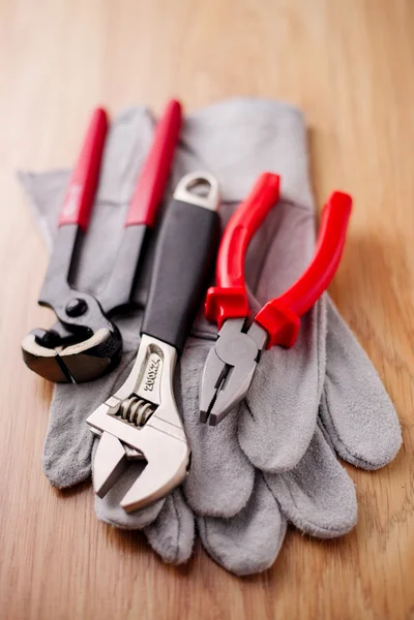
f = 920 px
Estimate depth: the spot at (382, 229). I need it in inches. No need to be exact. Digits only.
22
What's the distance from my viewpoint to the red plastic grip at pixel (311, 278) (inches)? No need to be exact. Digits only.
19
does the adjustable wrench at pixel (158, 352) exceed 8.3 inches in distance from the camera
yes
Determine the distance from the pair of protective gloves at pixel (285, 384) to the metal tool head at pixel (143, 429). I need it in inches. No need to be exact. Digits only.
3
